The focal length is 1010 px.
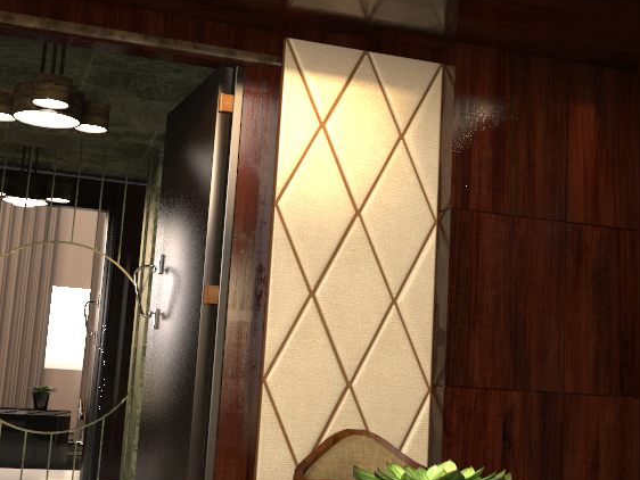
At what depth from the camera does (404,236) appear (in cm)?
353

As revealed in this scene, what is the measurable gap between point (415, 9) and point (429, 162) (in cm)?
56

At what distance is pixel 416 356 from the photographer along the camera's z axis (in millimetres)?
3498

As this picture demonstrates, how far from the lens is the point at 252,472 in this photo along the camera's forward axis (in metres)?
3.31

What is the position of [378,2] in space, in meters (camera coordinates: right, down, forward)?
(0.19, -0.78, 3.28)

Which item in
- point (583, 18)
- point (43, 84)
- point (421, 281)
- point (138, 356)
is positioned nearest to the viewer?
point (583, 18)

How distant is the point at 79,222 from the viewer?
200 inches

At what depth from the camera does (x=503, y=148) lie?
11.8ft

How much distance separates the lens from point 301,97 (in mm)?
3476

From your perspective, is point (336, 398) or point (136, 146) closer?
point (336, 398)

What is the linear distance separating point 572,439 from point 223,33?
187 centimetres

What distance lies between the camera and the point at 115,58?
4327 millimetres

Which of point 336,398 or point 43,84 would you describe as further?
point 43,84

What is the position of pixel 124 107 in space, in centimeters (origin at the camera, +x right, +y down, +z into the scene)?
(-95, -65, 489)

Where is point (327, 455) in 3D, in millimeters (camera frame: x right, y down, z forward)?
(24, 679, 3210)

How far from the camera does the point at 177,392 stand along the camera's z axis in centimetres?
361

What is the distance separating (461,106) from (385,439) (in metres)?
1.19

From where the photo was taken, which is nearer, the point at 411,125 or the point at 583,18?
the point at 583,18

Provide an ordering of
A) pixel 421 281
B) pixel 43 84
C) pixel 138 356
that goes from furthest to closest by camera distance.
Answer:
1. pixel 138 356
2. pixel 43 84
3. pixel 421 281

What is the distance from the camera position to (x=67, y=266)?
5.03m

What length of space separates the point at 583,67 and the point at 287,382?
161cm

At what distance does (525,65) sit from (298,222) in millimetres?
1038

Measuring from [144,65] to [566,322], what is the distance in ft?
6.94
